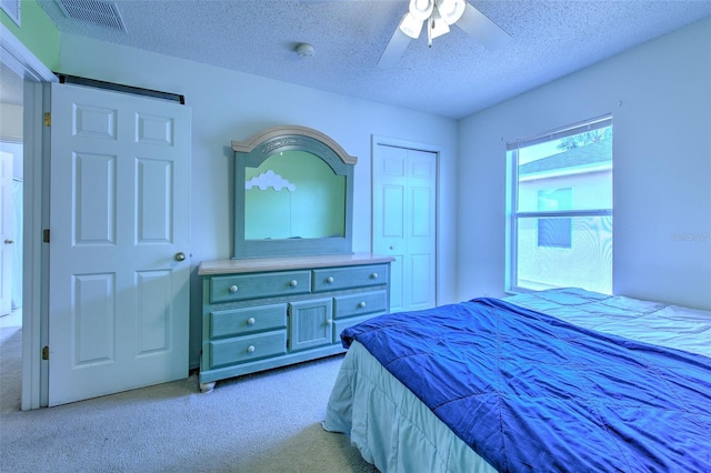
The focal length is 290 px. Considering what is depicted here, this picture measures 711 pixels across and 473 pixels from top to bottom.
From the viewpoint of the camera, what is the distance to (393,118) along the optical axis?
11.0 ft

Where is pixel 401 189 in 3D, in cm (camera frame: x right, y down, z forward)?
(55, -56, 345)

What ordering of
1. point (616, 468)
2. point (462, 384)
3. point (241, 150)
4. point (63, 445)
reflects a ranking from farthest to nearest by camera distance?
point (241, 150) → point (63, 445) → point (462, 384) → point (616, 468)

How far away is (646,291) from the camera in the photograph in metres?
2.15

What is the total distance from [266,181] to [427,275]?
87.1 inches

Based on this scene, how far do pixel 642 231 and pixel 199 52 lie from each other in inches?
146

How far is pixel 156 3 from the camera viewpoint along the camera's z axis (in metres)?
1.80

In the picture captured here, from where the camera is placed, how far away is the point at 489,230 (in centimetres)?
339

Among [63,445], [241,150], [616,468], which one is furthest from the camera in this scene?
[241,150]

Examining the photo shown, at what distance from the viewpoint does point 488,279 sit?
3402mm

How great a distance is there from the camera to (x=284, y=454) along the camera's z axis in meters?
1.49

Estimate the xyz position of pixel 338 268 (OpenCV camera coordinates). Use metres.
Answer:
(-0.15, 0.27, 2.51)

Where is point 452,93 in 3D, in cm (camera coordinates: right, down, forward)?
(101, -148, 301)

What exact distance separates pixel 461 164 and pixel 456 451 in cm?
349

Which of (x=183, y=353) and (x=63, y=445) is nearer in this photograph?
(x=63, y=445)

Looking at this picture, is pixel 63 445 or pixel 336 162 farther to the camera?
pixel 336 162

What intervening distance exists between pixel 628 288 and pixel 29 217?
166 inches

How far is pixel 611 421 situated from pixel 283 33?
2.63 m

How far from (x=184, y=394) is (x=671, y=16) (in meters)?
4.09

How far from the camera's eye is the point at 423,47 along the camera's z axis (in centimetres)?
220

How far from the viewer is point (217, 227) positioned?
8.30ft

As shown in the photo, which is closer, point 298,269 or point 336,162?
point 298,269

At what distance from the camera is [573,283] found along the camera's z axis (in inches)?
105
